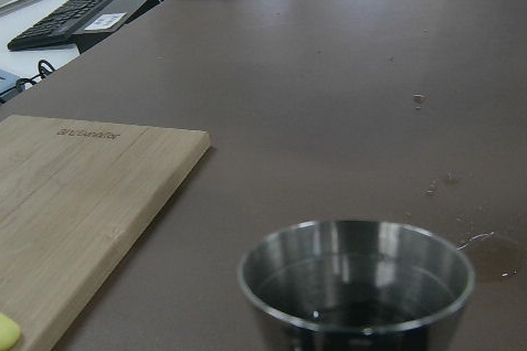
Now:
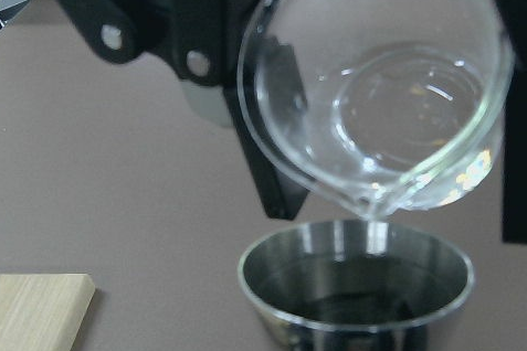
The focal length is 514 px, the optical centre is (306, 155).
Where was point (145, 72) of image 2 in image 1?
[266, 32]
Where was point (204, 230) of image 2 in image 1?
[293, 123]
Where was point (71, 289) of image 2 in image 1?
[195, 138]
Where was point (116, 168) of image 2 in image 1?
[235, 85]
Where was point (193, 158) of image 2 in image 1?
[293, 84]
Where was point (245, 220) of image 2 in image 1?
[324, 121]
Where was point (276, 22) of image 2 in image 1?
out of view
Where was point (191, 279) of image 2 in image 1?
[278, 148]
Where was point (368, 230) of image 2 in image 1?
moved
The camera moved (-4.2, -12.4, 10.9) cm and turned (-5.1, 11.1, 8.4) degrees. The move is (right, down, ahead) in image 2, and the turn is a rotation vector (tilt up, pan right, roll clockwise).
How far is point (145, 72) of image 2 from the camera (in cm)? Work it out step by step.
In image 1: (266, 32)
Lens distortion: small
Corrected for the turn = (266, 32) rotated by (5.1, -11.1, -8.4) degrees = (138, -8)
Disparity in y = -8 − 72 = -80 px
Pixels from centre = -8 − 155 = -163 px
Depth = (focal length × move down − pixels from centre × move ahead) / disparity = (514 × (-12.4) − (-163) × 10.9) / (-80) = (-6373.6 − (-1776.7)) / (-80) = -4596.9 / (-80) = 57.5 cm
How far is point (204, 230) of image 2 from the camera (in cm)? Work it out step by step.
In image 1: (293, 123)
Lens distortion: small
Corrected for the turn = (293, 123) rotated by (5.1, -11.1, -8.4) degrees = (183, 85)
Disparity in y = 85 − 230 = -145 px
Pixels from centre = 85 − 155 = -70 px
Depth = (focal length × move down − pixels from centre × move ahead) / disparity = (514 × (-12.4) − (-70) × 10.9) / (-145) = (-6373.6 − (-763)) / (-145) = -5610.6 / (-145) = 38.7 cm
